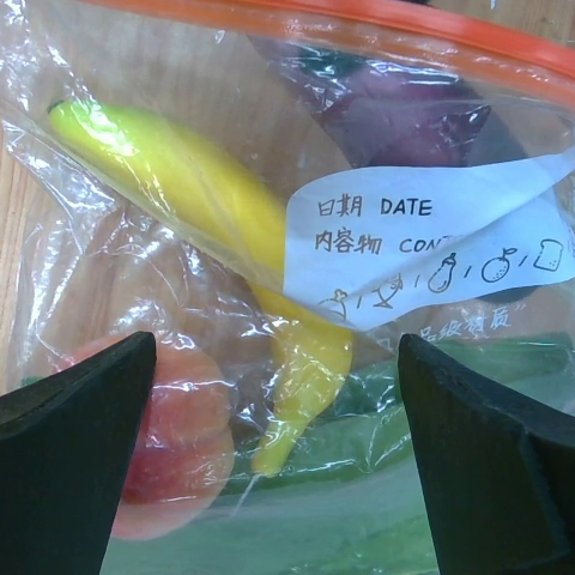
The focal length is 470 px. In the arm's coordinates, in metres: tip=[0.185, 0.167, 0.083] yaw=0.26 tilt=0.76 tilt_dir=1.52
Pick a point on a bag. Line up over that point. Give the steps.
Bag: at (350, 234)
Going straight down, the gripper lands at: (240, 305)
Offset right in the image ≈ 0.017 m
Offset up in the image ≈ 0.036 m
Image right, in the arm's axes = (cos(yaw), sin(yaw)) = (cos(0.26), sin(0.26)) = (0.966, 0.257)
Image up, in the arm's axes = (-sin(yaw), cos(yaw)) = (-0.257, 0.966)
Move = offset right × image right + offset up × image up = 0.017 × (0.966, 0.257) + 0.036 × (-0.257, 0.966) = (0.007, 0.039) m
Target = tip + move = (0.185, 0.167) + (0.007, 0.039) = (0.192, 0.206) m
Length of the move = √(0.007² + 0.039²) = 0.040 m
Lined up already (within 0.02 m)? 0.040 ≥ 0.02, so no
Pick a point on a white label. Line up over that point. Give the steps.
White label: at (387, 242)
Going straight down, the gripper lands at: (240, 305)
Offset right in the image ≈ 0.028 m
Offset up in the image ≈ 0.033 m
Image right, in the arm's axes = (cos(yaw), sin(yaw)) = (cos(0.26), sin(0.26)) = (0.966, 0.257)
Image up, in the arm's axes = (-sin(yaw), cos(yaw)) = (-0.257, 0.966)
Move = offset right × image right + offset up × image up = 0.028 × (0.966, 0.257) + 0.033 × (-0.257, 0.966) = (0.019, 0.039) m
Target = tip + move = (0.185, 0.167) + (0.019, 0.039) = (0.204, 0.206) m
Length of the move = √(0.019² + 0.039²) = 0.043 m
Lined up already (within 0.02 m)? 0.043 ≥ 0.02, so no
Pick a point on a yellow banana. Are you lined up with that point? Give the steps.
Yellow banana: at (167, 168)
Going straight down, the gripper lands at: (240, 305)
Offset right in the image ≈ -0.030 m
Offset up in the image ≈ 0.057 m
Image right, in the arm's axes = (cos(yaw), sin(yaw)) = (cos(0.26), sin(0.26)) = (0.966, 0.257)
Image up, in the arm's axes = (-sin(yaw), cos(yaw)) = (-0.257, 0.966)
Move = offset right × image right + offset up × image up = -0.030 × (0.966, 0.257) + 0.057 × (-0.257, 0.966) = (-0.044, 0.047) m
Target = tip + move = (0.185, 0.167) + (-0.044, 0.047) = (0.141, 0.214) m
Length of the move = √((-0.044)² + 0.047²) = 0.064 m
Lined up (within 0.02 m)? 0.064 ≥ 0.02, so no
